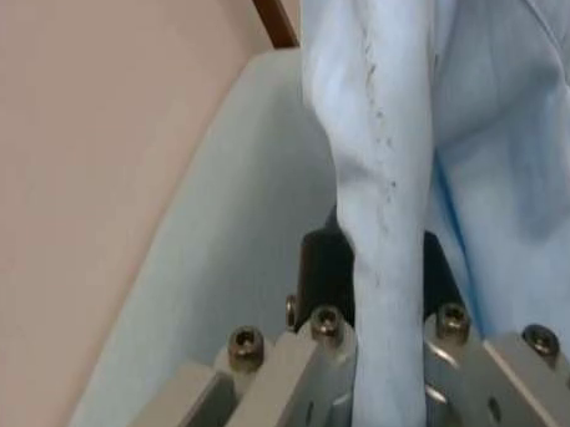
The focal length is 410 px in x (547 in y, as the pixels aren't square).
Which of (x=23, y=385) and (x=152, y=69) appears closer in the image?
(x=23, y=385)

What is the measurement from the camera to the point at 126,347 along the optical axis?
439mm

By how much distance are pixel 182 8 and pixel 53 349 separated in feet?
1.379

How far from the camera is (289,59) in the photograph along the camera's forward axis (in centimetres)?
70.2

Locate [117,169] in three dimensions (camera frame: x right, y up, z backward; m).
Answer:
(-0.200, 0.039, -0.510)

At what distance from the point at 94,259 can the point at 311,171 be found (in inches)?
13.64

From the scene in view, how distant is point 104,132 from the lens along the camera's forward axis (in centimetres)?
50.3

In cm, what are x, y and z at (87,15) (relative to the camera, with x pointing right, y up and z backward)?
(-23.6, 17.9, -51.3)

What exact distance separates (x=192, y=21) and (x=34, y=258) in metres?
0.373

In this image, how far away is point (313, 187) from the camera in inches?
26.77

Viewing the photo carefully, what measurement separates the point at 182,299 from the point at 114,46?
0.856 ft

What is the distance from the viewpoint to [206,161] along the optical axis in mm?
577

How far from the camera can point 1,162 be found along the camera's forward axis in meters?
0.409

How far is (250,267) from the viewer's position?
21.45 inches

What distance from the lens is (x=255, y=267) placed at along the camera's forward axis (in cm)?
55.3

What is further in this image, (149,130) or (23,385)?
(149,130)

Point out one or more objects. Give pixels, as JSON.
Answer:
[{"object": "fabric", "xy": [526, 176]}]
